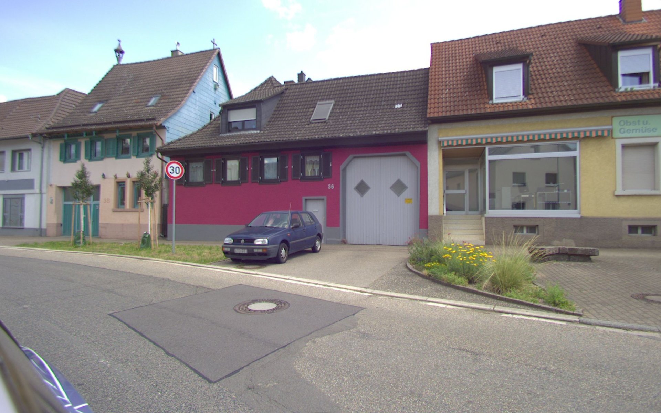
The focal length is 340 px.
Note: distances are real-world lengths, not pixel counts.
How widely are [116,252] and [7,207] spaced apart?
49.8 feet

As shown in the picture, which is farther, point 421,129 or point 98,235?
point 98,235

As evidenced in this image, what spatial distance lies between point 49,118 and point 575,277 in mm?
28884

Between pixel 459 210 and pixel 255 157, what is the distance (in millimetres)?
10106

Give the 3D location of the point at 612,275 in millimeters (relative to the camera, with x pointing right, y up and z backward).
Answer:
(5823, -1390, -6953)

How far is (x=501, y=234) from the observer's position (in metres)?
12.4

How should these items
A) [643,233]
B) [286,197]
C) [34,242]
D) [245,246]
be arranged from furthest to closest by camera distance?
[34,242]
[286,197]
[643,233]
[245,246]

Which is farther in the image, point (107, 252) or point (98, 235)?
point (98, 235)

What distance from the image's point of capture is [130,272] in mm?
8483

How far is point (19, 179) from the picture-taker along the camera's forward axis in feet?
70.0

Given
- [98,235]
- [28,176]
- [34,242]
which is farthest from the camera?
[28,176]

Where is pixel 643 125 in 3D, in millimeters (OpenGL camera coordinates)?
(10361, 2539, -11192)

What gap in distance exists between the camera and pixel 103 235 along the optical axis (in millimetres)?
18995

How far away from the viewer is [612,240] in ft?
37.1

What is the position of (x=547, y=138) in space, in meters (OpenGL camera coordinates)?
(7.75, 2.28, -11.99)

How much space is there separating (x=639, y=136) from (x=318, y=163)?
11247mm

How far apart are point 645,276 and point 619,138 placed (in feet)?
21.9

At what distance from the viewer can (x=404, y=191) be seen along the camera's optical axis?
13926 millimetres

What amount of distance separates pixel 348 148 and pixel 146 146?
1187cm

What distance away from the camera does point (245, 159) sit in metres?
16.1

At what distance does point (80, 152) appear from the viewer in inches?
790

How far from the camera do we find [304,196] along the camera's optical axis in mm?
15159

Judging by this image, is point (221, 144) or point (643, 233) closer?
point (643, 233)
